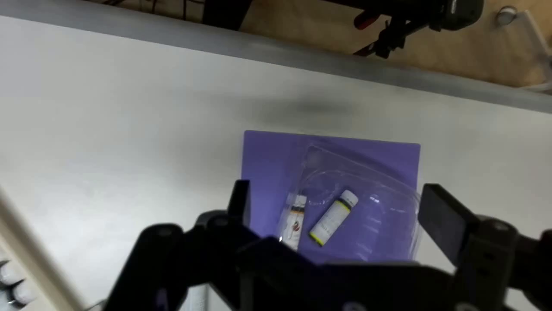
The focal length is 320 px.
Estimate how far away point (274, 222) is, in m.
0.406
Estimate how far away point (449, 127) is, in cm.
48.1
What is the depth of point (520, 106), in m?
0.522
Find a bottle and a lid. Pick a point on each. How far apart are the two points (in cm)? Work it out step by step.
Bottle: pixel (336, 214), depth ≈ 42.4 cm
Lid: pixel (349, 198), depth ≈ 42.9 cm
Gap across the image ≈ 2.9 cm
Depth gap = 42.9 − 42.4 = 0.5 cm
Distance = √(gap across the image² + depth gap²) = √(2.9² + 0.5²) = 2.9 cm
